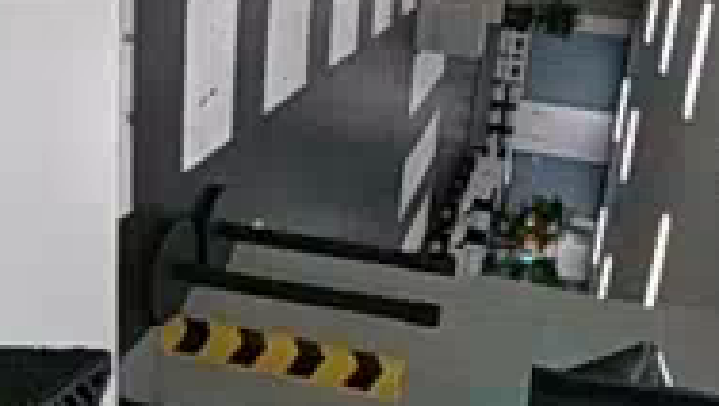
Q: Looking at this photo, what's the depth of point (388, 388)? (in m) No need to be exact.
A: 2.65
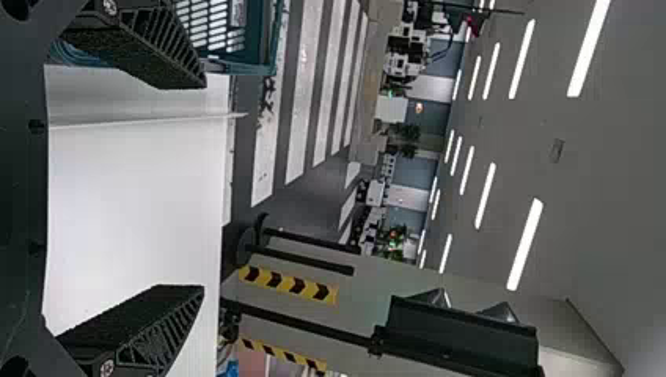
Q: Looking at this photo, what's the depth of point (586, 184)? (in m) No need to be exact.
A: 3.00
